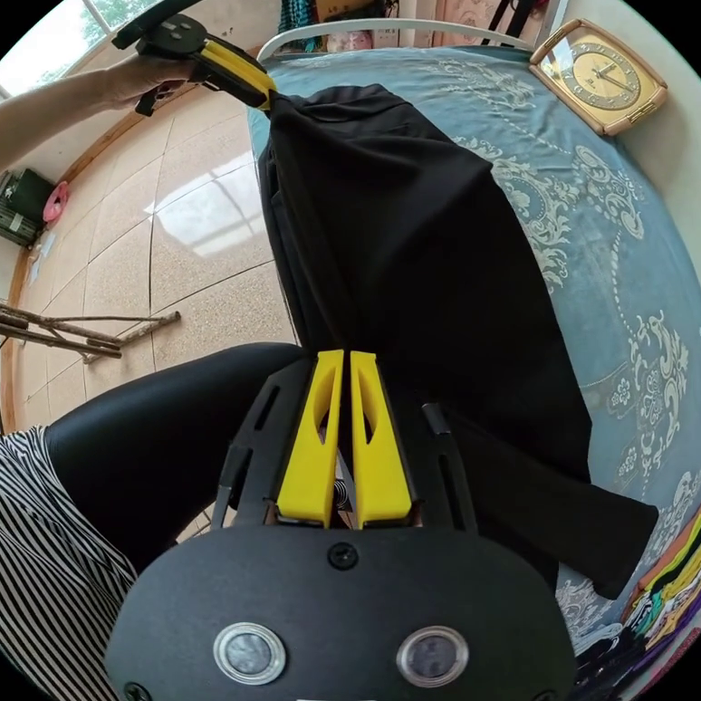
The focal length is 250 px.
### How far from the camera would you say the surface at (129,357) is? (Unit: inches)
The surface at (129,357) lies at roughly 41.1 in from the camera.

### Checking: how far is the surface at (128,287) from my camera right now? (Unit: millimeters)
The surface at (128,287) lies at roughly 1117 mm from the camera.

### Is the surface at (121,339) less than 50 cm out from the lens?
nope

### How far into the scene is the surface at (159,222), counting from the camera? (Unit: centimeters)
The distance from the camera to the surface at (159,222) is 117.7 cm.

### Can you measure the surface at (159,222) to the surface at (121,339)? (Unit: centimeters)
The surface at (121,339) lies at a distance from the surface at (159,222) of about 73.5 cm.

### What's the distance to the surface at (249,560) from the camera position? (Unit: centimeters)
Measured from the camera, the surface at (249,560) is 4.0 cm away.

